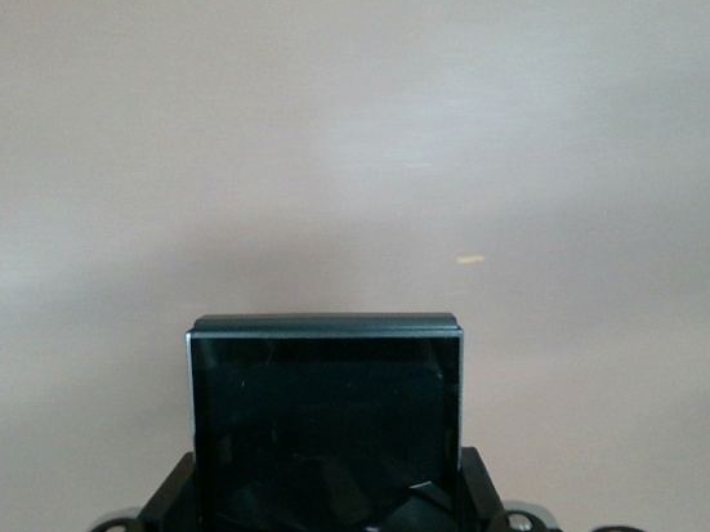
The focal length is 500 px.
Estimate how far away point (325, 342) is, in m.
0.133
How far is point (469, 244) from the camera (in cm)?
29.0
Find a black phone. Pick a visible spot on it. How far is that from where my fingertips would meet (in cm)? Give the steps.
Where the fingertips would meet: pixel (331, 465), depth ≈ 16.4 cm
Black phone: pixel (327, 414), depth ≈ 13.7 cm
Ahead = object depth - fingertip depth = 13.7 - 16.4 = -2.7 cm
Right of the fingertips ≈ 0.1 cm
Down from the fingertips ≈ -2.4 cm
Straight-line distance = sqrt(ahead^2 + right^2 + down^2) = sqrt((-2.7)^2 + 0.1^2 + (-2.4)^2) = 3.6 cm
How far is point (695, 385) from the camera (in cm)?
31.3
